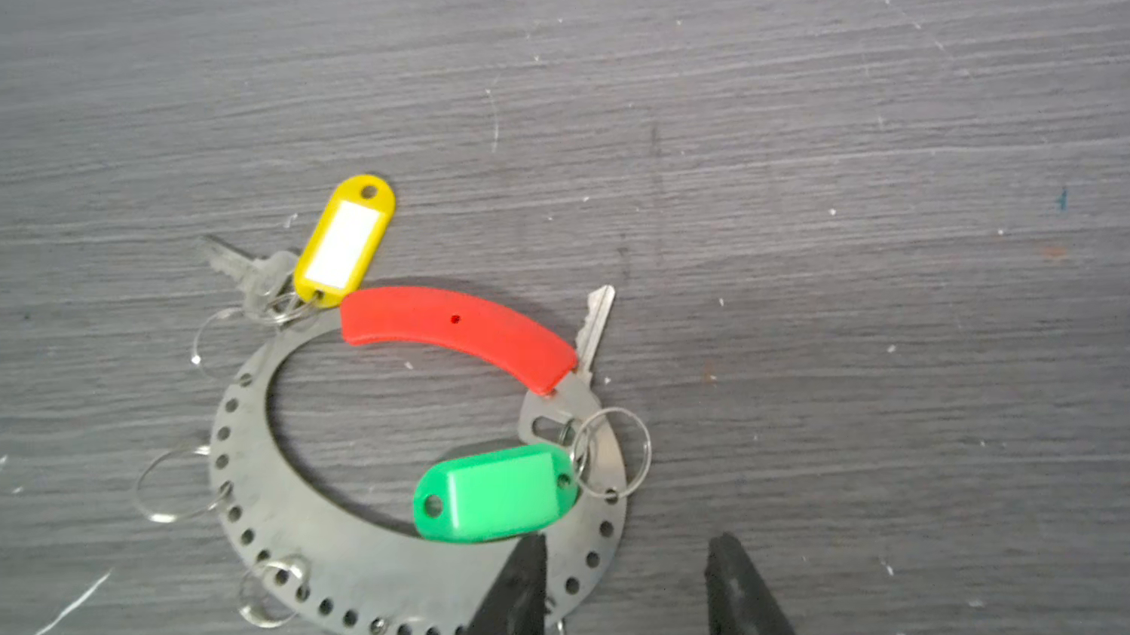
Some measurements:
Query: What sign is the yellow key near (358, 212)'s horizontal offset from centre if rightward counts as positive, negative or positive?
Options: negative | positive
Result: negative
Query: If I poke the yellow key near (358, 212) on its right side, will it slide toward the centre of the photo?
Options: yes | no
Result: no
